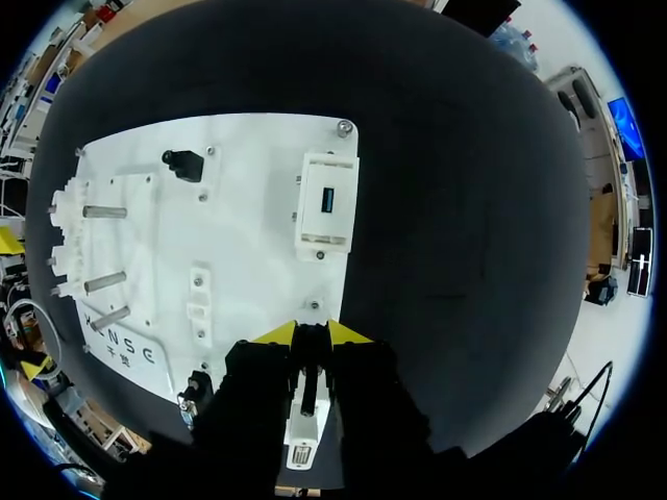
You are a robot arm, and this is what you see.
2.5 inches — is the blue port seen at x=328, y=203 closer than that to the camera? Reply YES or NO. NO.
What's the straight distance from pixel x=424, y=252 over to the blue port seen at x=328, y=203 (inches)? About 3.0 inches apart.
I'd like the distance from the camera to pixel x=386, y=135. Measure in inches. Maybe 5.2 inches.
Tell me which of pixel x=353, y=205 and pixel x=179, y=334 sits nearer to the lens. Pixel x=353, y=205 is nearer.
